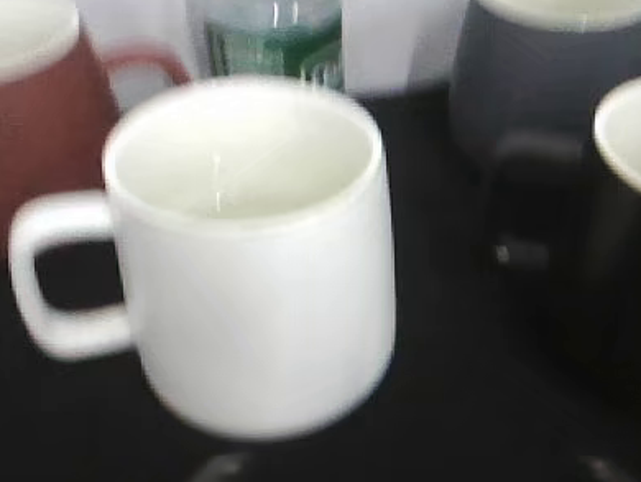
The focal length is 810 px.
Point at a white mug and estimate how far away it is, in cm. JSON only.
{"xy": [295, 298], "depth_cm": 22.3}
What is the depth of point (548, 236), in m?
0.303
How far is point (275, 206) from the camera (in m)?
0.286
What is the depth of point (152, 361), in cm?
25.3
